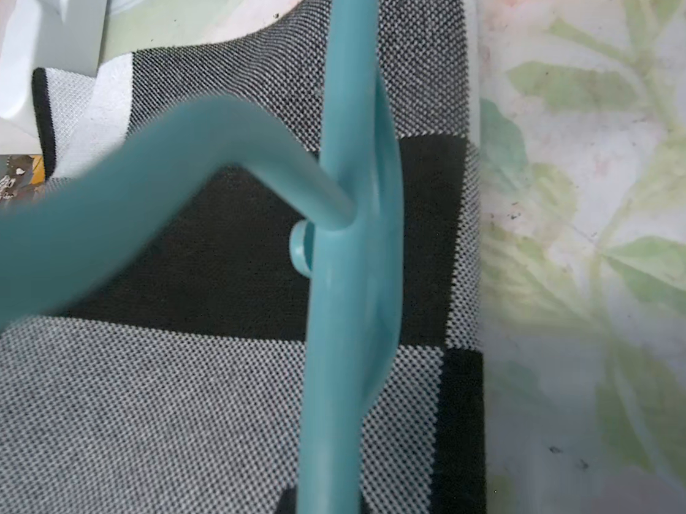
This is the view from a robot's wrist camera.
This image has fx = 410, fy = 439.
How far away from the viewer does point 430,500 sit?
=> Close to 117 mm.
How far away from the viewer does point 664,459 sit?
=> Close to 133 mm.
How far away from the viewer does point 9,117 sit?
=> Close to 223 mm.
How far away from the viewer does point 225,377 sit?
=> Close to 142 mm.
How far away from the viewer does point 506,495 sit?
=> Close to 143 mm.
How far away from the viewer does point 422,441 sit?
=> Close to 121 mm.
